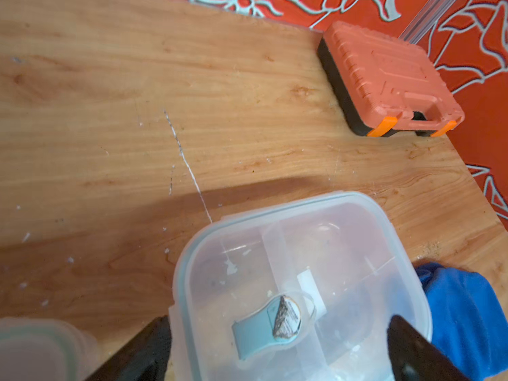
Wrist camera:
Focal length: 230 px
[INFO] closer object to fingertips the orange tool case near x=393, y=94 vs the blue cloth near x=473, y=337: blue cloth
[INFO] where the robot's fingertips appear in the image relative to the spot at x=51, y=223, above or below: below
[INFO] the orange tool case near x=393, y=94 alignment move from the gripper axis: right 18.6 cm, up 6.1 cm
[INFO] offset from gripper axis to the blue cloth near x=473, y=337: right 22.0 cm, down 15.7 cm
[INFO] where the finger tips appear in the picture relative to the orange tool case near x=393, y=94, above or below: below
